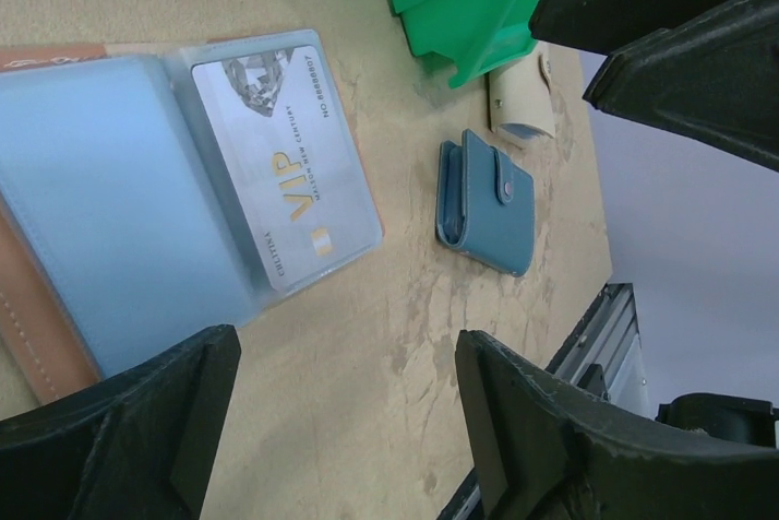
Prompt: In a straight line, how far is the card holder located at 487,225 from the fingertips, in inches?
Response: The gap is 7.3 inches.

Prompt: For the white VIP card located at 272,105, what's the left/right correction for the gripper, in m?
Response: From here, 0.029 meters to the left.

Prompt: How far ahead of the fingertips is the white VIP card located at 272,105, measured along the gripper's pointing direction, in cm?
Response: That'd be 8.3 centimeters.

